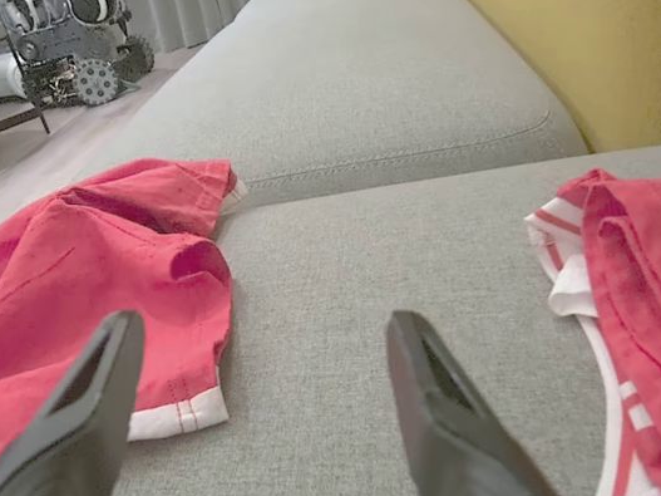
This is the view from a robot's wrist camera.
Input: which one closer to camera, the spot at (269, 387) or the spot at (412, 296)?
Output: The closer one is the spot at (269, 387).
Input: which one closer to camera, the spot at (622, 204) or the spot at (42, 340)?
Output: The closer one is the spot at (622, 204).
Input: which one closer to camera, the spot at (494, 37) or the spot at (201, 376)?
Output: The closer one is the spot at (201, 376).
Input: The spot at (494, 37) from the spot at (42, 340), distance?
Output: Looks like 77.4 cm.
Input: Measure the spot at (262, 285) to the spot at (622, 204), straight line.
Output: Looks like 16.8 cm.
